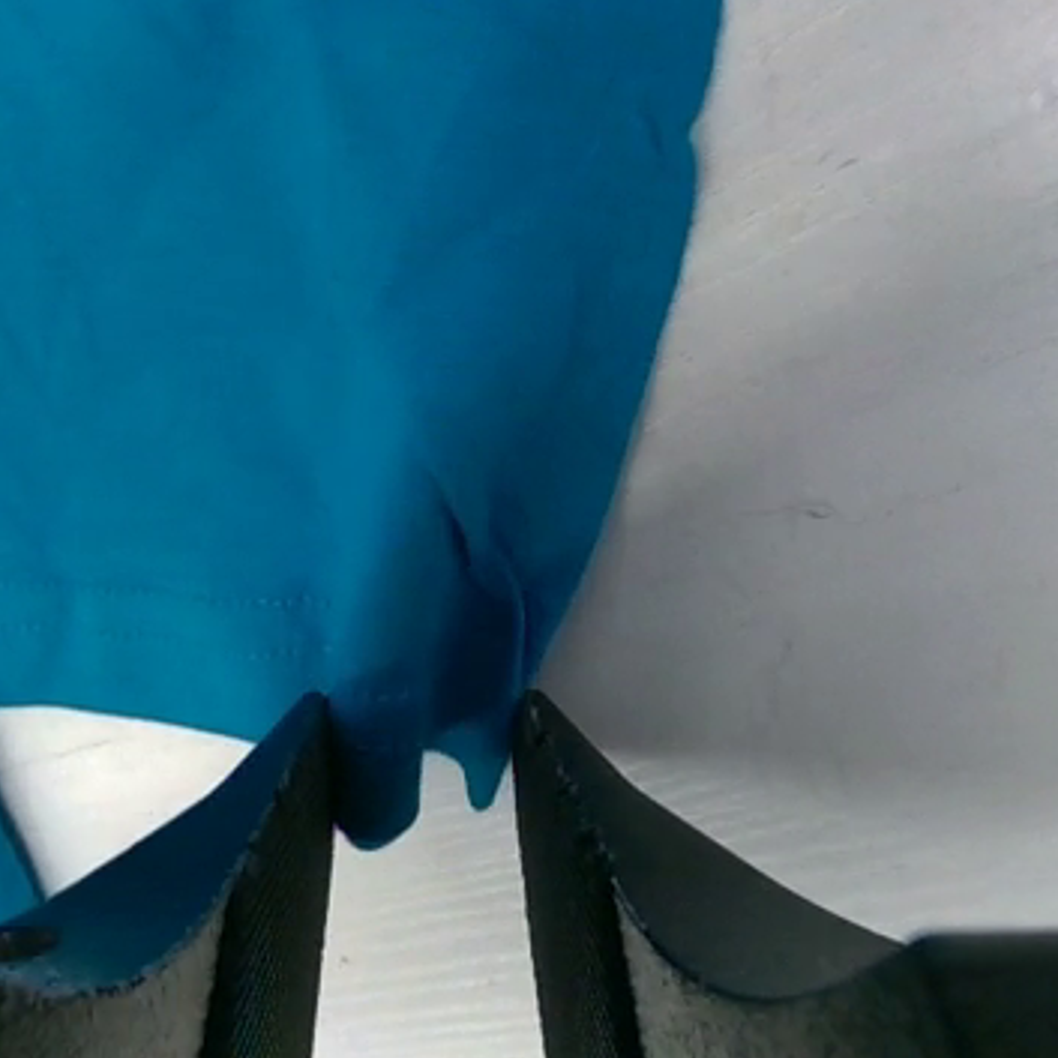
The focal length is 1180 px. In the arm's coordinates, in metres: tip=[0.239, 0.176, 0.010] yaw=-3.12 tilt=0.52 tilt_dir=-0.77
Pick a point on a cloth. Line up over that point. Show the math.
Cloth: at (79, 265)
Spot straight below the gripper: (429, 703)
Gap right in the image ~ -0.043 m
Gap up in the image ~ 0.052 m
Image right, in the arm's axes = (cos(yaw), sin(yaw)) = (cos(-3.12), sin(-3.12)) = (-1.000, -0.022)
Image up, in the arm's axes = (-sin(yaw), cos(yaw)) = (0.022, -1.000)
Move = gap right * image right + gap up * image up = -0.043 * (-1.000, -0.022) + 0.052 * (0.022, -1.000) = (0.044, -0.051) m
Target = tip + move = (0.239, 0.176) + (0.044, -0.051) = (0.283, 0.125) m
Length of the move = sqrt(0.044**2 + (-0.051)**2) = 0.067 m
Lined up already (within 0.02 m)? 0.067 >= 0.02, so no
